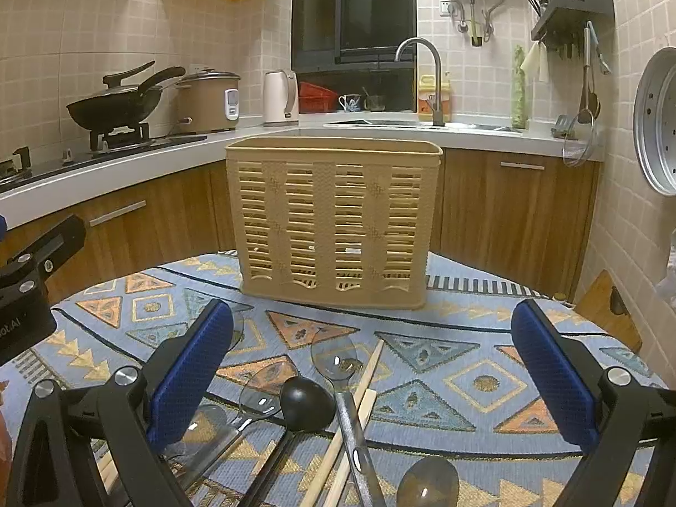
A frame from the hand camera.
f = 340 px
**Question:** To bring the wok to the beige slatted utensil basket at (332,219), is the motion to the right or to the left in the image?
**Answer:** right

**Question:** in this photo, which way does the wok have to slide to end up at the perforated metal tray at (659,136): right or left?
**Answer:** right

**Question:** On screen, must the wok move down or up to reach the beige slatted utensil basket at (332,219)?
**Answer:** down

**Question:** Destination is the beige slatted utensil basket at (332,219). Moving the wok there: closer to the camera or farther from the camera?
**Answer:** closer

**Question:** From where the camera sits, is the perforated metal tray at (659,136) farther or closer than the beige slatted utensil basket at (332,219)?
**Answer:** farther

**Question:** Is the beige slatted utensil basket at (332,219) narrow enough for a parallel gripper with a 0.09 m stroke?
**Answer:** no

